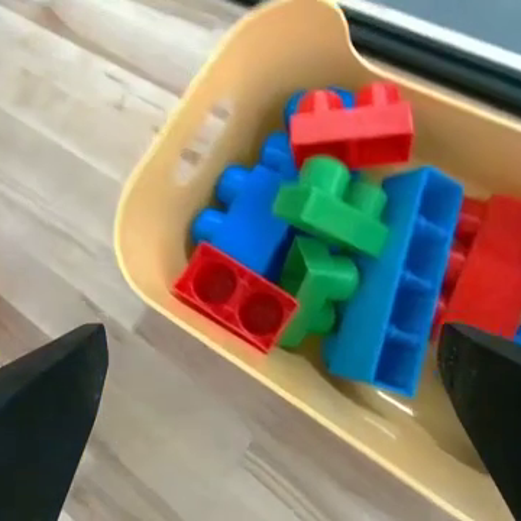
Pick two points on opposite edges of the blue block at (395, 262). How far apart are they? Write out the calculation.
Real span ≈ 12.2 cm
Edges: (366, 381), (419, 169)
Apparent span = √((419 - 366)² + (381 - 169)²) = 219 px
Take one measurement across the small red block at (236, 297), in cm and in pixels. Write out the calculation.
Real span ≈ 6.3 cm
Edges: (186, 266), (283, 327)
Apparent span = √((283 - 186)² + (327 - 266)²) = 115 px
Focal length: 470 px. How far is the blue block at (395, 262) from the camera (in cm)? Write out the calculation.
Distance = focal length × real span / apparent span = 470 × 12.2 / 219 = 26.2 cm
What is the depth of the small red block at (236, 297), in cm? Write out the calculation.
Distance = focal length × real span / apparent span = 470 × 6.3 / 115 = 25.7 cm
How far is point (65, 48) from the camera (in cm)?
44.2
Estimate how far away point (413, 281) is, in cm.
26.1
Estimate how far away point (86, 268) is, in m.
0.380
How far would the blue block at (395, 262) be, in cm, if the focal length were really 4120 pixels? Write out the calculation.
Distance = focal length × real span / apparent span = 4120 × 12.2 / 219 = 229.5 cm
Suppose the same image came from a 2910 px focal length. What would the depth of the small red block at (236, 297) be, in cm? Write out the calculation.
Distance = focal length × real span / apparent span = 2910 × 6.3 / 115 = 159.4 cm
